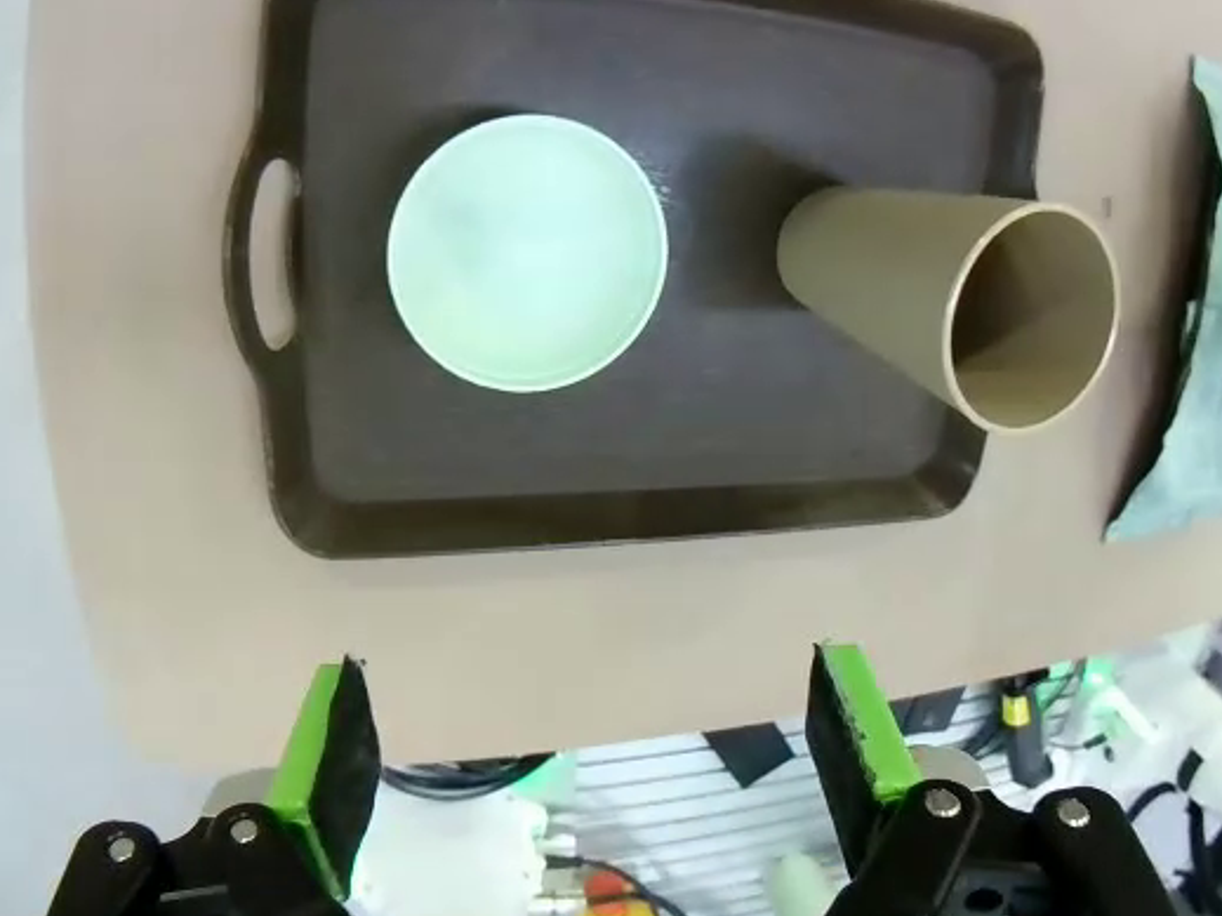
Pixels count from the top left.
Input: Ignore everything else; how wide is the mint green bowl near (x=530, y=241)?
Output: 11.3 cm
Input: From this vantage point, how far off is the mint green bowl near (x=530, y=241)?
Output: 36.8 cm
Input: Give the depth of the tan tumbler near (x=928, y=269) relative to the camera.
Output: 28.9 cm
